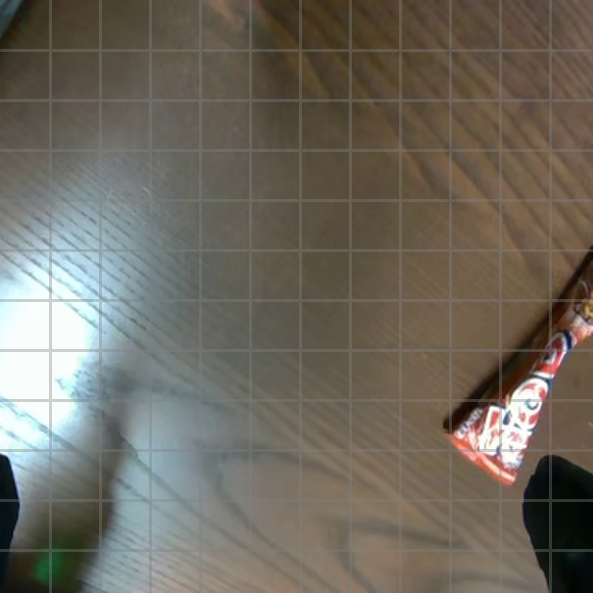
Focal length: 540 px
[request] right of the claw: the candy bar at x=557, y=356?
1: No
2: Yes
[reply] 2: Yes
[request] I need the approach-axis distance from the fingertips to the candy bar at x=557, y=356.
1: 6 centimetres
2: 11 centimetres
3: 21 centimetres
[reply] 3: 21 centimetres
